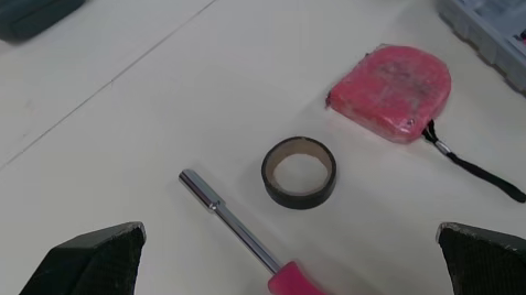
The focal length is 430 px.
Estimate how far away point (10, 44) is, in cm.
37.0
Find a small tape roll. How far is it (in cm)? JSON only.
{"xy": [298, 144], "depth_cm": 25.6}
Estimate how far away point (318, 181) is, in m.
0.247
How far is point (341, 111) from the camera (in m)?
0.265
